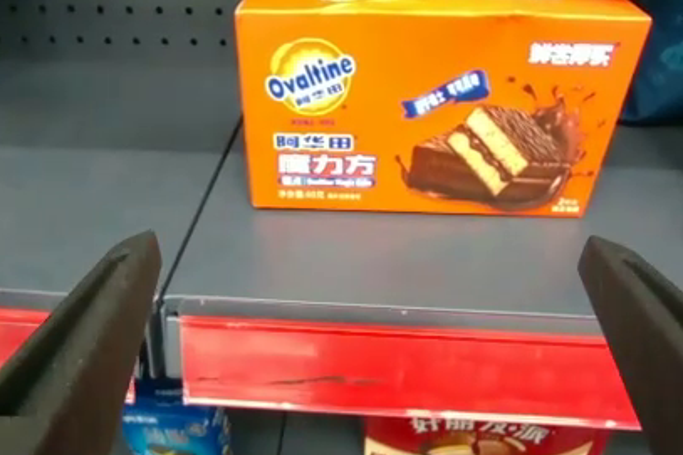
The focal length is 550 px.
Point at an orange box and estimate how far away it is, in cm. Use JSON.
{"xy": [432, 98], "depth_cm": 26.2}
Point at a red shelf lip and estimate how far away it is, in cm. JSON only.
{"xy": [267, 363], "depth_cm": 24.5}
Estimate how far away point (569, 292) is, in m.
0.255
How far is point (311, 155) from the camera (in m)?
0.278
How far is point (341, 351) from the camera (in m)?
0.242
